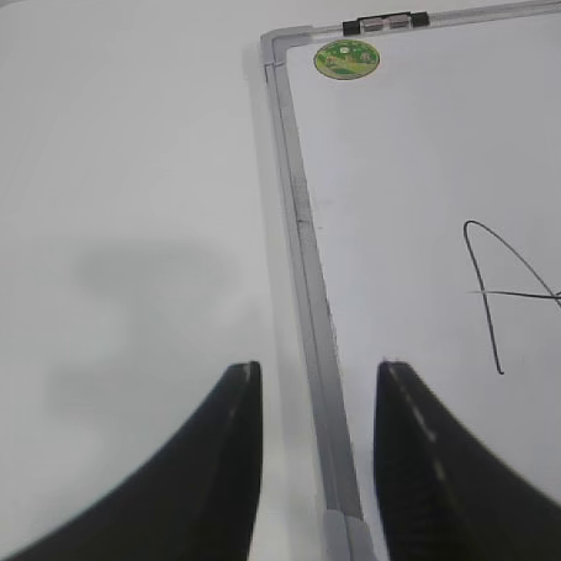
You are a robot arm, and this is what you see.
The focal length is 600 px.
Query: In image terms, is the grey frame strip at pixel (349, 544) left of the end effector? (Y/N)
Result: N.
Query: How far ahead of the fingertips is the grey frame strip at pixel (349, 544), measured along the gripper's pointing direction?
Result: 12.6 cm.
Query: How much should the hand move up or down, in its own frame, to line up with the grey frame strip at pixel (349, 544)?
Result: Down 16.6 cm.
